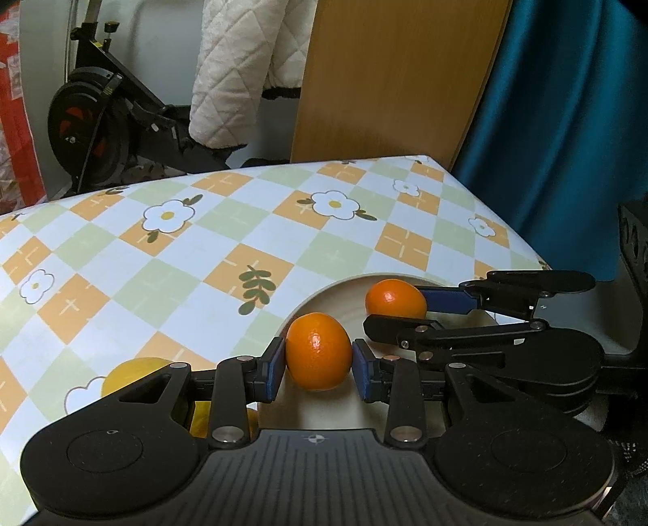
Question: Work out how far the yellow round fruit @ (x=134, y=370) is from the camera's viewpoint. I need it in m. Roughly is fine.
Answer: about 0.12 meters

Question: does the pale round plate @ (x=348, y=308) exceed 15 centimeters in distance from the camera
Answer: yes

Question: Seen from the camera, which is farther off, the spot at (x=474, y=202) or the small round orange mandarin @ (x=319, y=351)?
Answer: the spot at (x=474, y=202)

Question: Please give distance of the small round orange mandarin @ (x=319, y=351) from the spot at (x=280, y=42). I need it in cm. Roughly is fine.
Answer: about 66 centimeters

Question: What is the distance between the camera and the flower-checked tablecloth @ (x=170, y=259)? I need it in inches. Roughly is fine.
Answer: about 9 inches

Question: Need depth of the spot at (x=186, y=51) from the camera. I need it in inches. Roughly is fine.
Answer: about 33 inches

